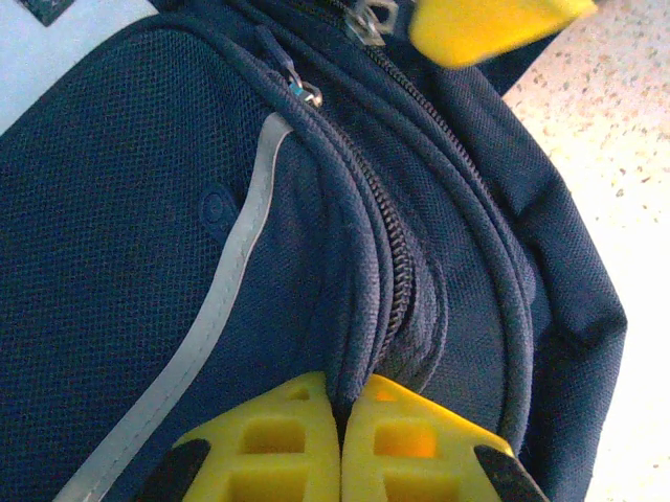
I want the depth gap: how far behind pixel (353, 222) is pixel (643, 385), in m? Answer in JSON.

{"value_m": 0.090}

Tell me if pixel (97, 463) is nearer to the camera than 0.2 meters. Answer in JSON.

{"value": true}

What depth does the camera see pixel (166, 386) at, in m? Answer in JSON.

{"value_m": 0.108}

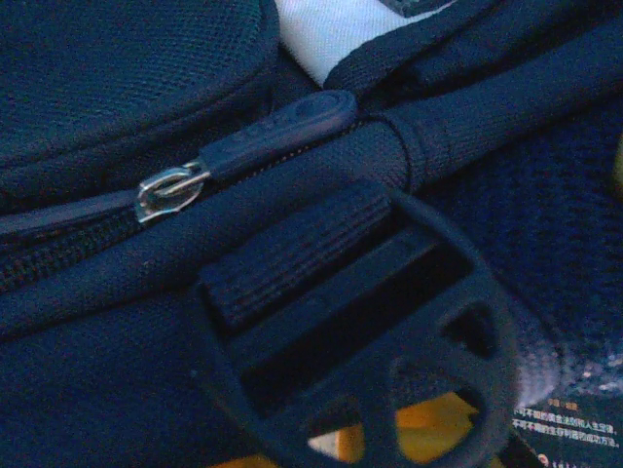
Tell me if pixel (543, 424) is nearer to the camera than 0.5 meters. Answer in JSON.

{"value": true}

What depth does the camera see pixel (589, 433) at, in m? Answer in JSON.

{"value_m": 0.203}

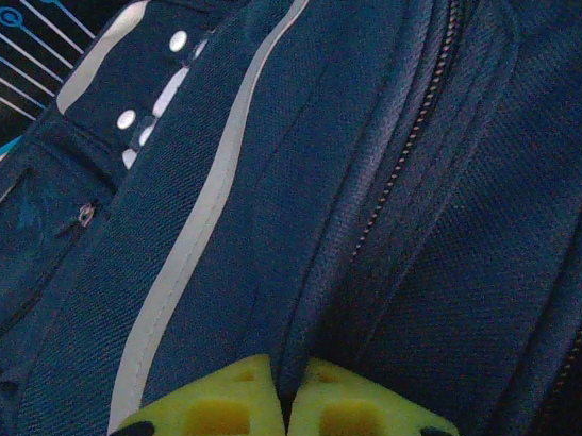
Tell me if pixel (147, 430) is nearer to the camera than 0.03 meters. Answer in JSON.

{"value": false}

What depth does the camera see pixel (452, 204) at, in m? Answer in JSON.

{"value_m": 0.093}

